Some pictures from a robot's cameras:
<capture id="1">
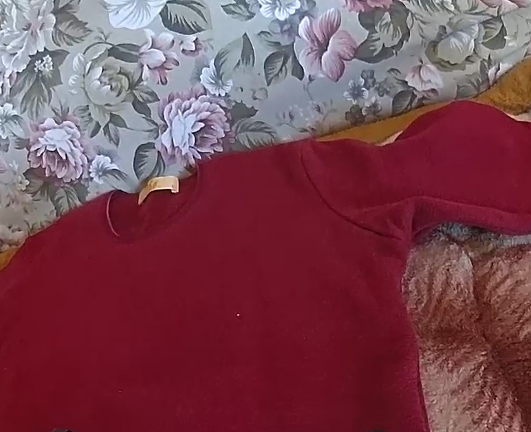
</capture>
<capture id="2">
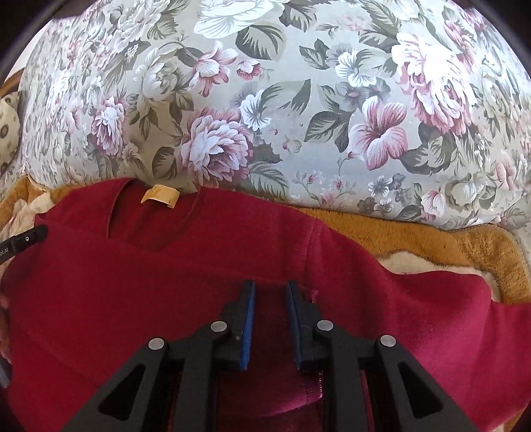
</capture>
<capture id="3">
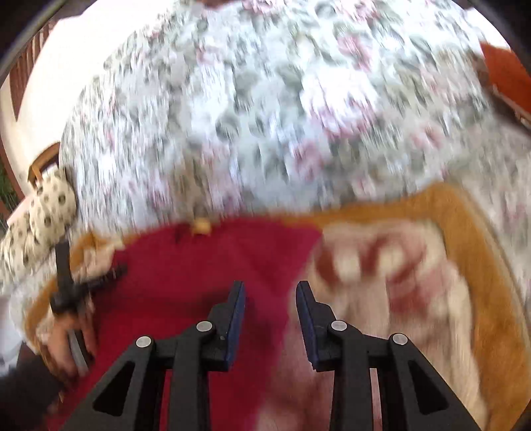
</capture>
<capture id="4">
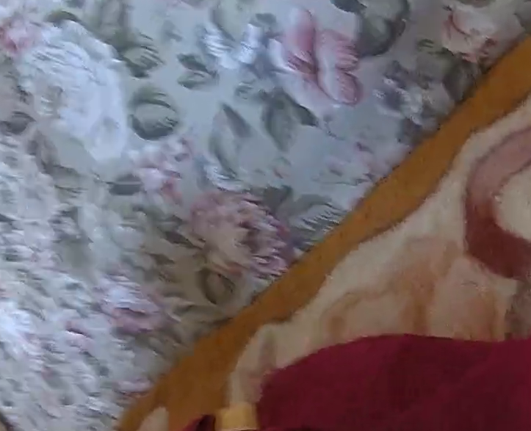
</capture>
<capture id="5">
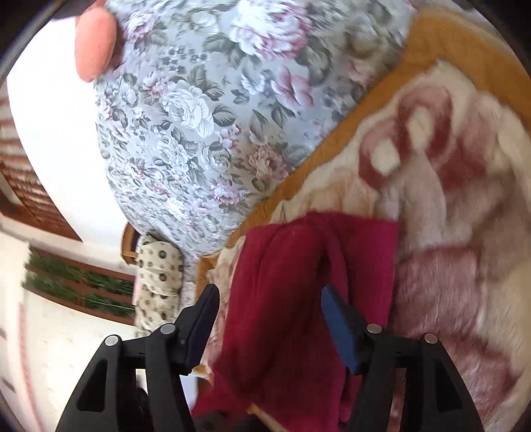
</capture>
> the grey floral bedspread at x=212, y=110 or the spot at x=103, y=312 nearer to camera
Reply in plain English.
The grey floral bedspread at x=212, y=110 is in front.
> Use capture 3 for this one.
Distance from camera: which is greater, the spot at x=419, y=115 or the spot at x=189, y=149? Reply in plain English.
That would be the spot at x=189, y=149.
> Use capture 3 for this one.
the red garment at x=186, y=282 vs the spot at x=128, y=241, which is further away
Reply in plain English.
The spot at x=128, y=241, I'd say.
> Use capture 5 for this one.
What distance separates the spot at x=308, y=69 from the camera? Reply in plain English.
Somewhere near 225 mm.
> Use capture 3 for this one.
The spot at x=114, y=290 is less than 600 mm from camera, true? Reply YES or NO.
YES
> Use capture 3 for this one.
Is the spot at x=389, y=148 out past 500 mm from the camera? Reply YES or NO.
NO
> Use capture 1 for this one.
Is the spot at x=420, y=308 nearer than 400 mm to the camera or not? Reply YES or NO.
YES
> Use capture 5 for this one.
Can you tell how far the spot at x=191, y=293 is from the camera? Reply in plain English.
Approximately 757 mm.
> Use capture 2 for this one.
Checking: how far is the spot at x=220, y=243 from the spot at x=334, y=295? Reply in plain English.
Just about 83 mm.
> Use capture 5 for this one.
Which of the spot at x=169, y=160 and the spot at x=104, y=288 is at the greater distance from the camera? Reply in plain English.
The spot at x=104, y=288 is more distant.
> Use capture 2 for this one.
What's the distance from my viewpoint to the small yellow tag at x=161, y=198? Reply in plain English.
About 178 mm.
